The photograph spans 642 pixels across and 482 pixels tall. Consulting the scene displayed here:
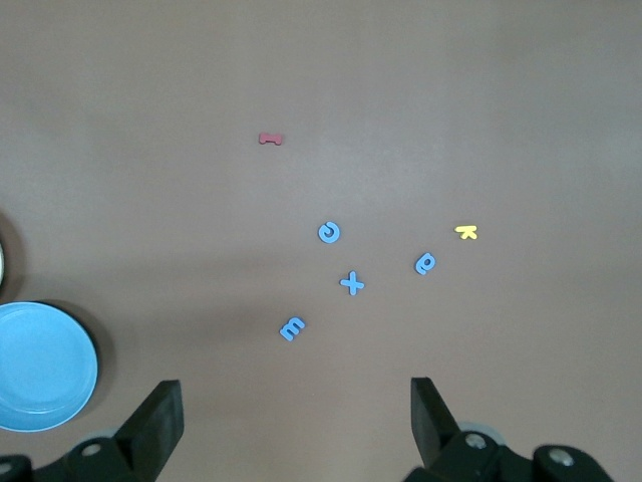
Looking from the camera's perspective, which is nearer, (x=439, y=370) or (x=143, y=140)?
(x=143, y=140)

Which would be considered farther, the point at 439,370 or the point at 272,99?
the point at 439,370

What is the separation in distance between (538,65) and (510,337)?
0.445 metres

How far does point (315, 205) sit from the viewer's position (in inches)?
23.94

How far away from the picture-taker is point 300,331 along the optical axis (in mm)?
623

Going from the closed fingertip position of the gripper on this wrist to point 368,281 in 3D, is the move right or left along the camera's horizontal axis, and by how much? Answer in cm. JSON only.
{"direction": "right", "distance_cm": 8.4}

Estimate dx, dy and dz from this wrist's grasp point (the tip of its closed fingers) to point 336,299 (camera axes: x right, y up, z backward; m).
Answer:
(0.032, -0.032, -0.459)

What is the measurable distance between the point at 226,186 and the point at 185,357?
279mm

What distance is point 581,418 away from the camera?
2.201 ft

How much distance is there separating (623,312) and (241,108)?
2.361ft

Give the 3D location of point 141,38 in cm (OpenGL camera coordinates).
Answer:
(-26.9, 30.2, -57.0)

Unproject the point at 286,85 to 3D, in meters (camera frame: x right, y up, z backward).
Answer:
(-0.056, 0.239, -0.590)

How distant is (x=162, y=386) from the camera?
0.468 feet

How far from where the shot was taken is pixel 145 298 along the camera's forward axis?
23.71 inches

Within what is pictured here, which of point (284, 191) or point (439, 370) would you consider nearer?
point (284, 191)

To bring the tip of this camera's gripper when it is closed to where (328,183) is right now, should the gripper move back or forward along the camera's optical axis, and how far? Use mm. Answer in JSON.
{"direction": "forward", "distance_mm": 443}

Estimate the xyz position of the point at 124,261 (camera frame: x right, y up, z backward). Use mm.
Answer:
(-306, -29, -595)

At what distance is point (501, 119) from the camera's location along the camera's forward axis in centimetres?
61.7

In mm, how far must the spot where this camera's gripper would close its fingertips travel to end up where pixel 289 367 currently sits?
486

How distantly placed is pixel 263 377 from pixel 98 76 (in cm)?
52.2

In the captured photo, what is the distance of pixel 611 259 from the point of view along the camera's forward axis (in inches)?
25.55

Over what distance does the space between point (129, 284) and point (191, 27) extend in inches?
15.73

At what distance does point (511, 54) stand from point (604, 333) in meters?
0.493

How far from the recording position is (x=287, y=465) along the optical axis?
0.642 m

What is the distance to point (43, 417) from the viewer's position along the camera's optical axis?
0.588 m
